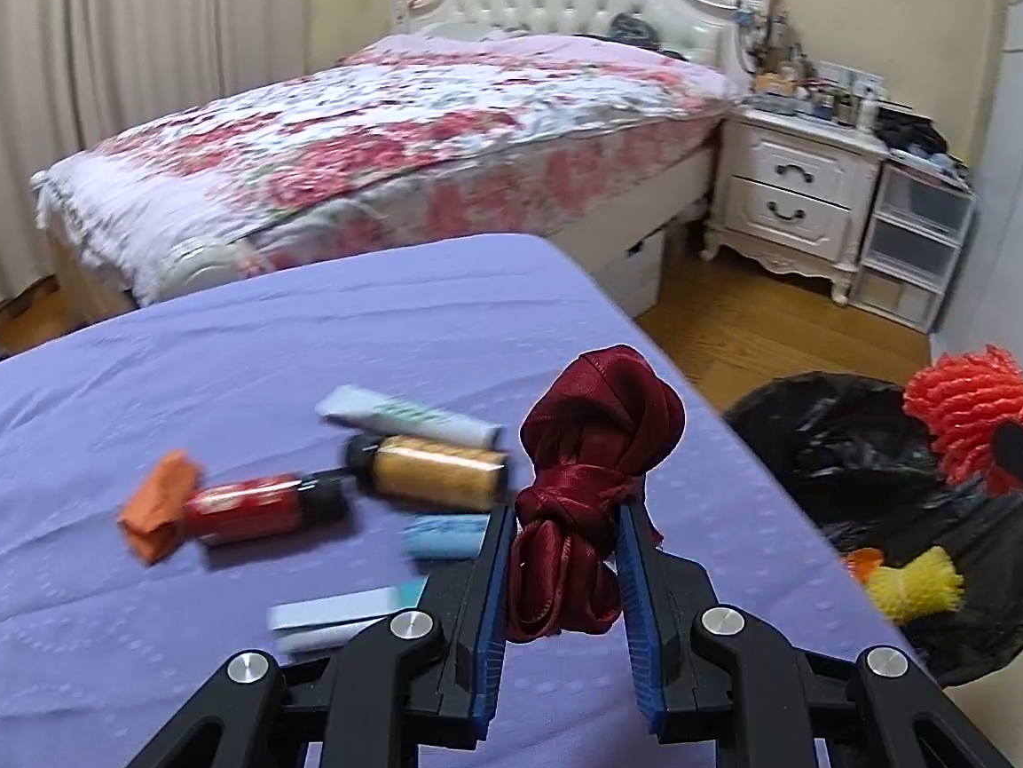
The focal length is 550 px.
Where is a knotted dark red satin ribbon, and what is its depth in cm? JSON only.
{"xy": [589, 482], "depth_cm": 11.4}
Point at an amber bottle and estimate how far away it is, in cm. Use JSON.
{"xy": [429, 469], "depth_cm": 20.4}
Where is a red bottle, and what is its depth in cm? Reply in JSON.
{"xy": [252, 506], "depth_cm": 18.3}
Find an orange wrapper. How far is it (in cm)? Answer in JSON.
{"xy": [159, 504], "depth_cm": 18.3}
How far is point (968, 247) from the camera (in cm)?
131.3
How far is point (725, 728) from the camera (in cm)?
6.0
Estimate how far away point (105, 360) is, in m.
0.28
